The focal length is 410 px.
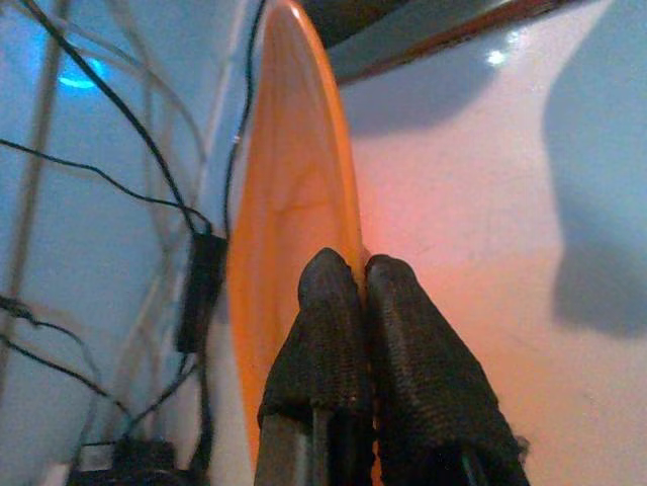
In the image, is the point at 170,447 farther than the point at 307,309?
Yes

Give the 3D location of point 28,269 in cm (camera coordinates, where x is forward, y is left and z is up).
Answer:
(41.1, 30.3, -2.5)

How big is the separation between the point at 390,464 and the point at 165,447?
47.9 centimetres

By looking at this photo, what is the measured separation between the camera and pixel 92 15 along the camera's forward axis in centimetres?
37.5

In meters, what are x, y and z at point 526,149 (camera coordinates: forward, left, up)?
(0.122, -0.059, 0.029)

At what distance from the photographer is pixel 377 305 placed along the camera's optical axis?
0.242 ft

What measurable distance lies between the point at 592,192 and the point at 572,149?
0.046ft

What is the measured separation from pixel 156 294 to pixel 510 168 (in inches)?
17.27

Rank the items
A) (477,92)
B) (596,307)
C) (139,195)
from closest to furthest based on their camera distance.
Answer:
(596,307) < (477,92) < (139,195)

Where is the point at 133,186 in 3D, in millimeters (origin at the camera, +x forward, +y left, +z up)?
(432, 206, 62)

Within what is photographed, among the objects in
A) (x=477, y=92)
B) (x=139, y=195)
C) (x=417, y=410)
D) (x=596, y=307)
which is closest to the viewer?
(x=417, y=410)

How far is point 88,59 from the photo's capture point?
15.08 inches

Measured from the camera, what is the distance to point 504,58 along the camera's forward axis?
0.133 meters

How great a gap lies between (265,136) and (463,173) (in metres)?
0.103

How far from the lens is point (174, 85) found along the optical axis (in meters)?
0.431

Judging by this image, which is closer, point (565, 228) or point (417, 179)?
point (565, 228)

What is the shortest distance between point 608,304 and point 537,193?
1.41 inches

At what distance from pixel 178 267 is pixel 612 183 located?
447mm

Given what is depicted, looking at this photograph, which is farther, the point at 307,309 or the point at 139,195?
the point at 139,195

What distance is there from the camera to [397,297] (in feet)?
0.237

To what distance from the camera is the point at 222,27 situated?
1.449ft

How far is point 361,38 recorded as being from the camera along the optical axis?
23.6 cm

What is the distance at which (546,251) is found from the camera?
0.361 feet
